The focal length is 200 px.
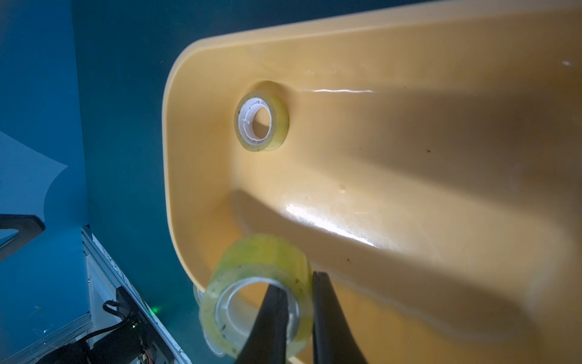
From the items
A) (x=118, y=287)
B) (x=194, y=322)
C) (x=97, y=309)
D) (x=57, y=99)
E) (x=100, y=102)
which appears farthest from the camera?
(x=97, y=309)

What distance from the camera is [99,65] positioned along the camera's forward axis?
13.12 inches

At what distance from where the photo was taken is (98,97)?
1.154ft

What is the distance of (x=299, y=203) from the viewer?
17.1 cm

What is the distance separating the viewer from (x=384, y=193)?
13.5 centimetres

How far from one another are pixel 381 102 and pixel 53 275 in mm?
806

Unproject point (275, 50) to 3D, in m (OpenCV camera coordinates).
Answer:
(-0.008, -0.067, 0.116)

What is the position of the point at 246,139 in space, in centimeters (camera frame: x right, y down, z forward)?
(-3.4, -2.7, 16.3)

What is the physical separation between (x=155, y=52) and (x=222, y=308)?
11.25 inches

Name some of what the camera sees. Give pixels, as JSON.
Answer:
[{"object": "yellowish transparent tape roll", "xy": [261, 261]}]

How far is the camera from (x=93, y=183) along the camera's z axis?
1.409 feet

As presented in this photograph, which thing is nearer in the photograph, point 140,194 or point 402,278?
point 402,278

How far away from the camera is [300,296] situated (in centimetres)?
7.5

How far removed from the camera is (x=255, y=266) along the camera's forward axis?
0.077 m

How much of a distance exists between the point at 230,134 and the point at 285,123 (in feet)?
0.177

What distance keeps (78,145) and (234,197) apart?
0.466 m

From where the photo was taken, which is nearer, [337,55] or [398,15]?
[398,15]

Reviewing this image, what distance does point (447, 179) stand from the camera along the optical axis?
0.117m
